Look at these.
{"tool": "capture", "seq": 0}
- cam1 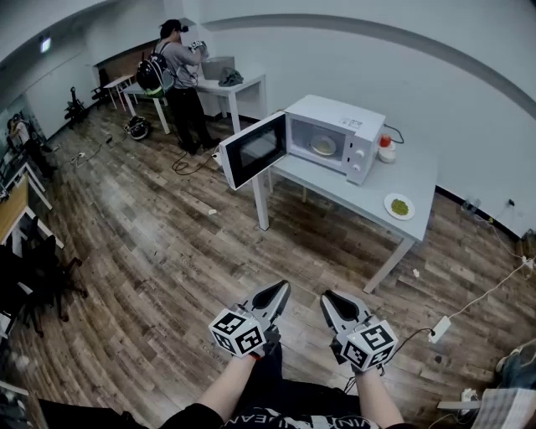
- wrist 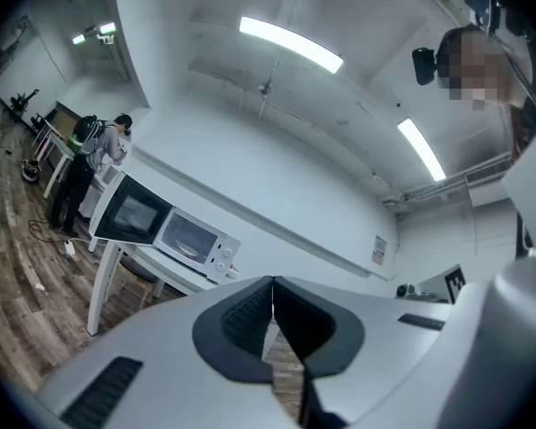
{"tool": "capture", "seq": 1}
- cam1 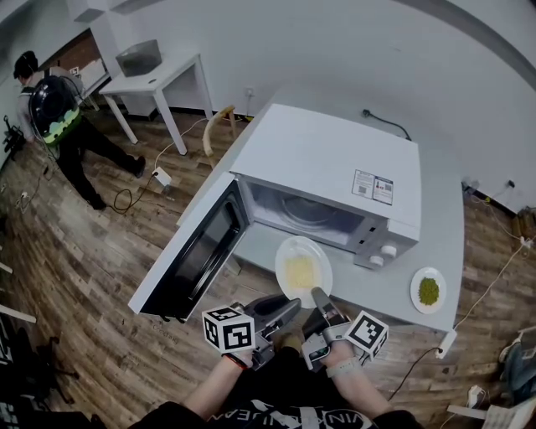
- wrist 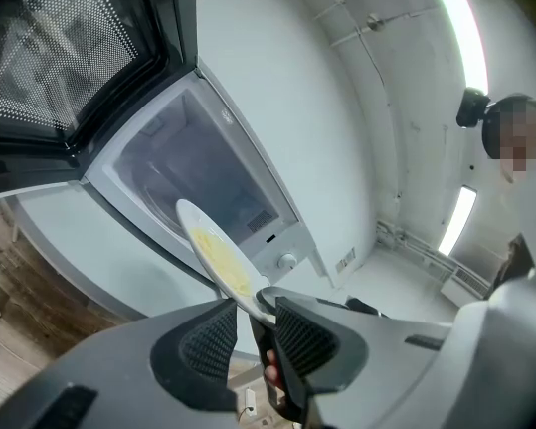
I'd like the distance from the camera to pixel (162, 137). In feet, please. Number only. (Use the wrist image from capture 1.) 1.1
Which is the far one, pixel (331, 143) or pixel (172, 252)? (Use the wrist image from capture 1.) pixel (331, 143)
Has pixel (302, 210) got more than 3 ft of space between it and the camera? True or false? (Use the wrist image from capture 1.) true
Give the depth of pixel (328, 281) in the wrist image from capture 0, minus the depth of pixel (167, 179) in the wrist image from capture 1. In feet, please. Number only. 5.8
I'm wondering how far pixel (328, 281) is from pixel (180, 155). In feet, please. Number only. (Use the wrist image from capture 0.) 10.0
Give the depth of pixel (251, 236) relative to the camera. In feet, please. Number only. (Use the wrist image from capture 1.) 1.0
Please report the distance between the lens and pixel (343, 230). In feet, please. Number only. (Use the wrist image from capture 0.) 7.6
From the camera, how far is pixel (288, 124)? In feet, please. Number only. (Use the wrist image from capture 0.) 7.4
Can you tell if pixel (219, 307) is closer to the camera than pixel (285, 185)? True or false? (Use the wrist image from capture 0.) true
